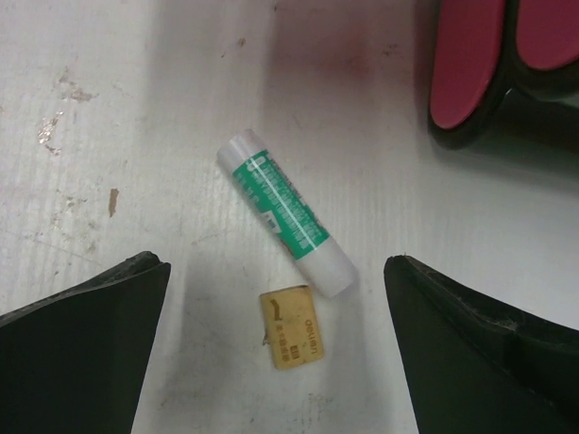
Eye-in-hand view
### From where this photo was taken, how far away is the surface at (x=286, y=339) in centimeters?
17.4 centimetres

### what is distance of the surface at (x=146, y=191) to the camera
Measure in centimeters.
18.3 centimetres

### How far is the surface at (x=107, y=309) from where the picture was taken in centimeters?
10.0 centimetres

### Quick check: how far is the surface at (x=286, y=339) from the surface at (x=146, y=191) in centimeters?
8.9 centimetres

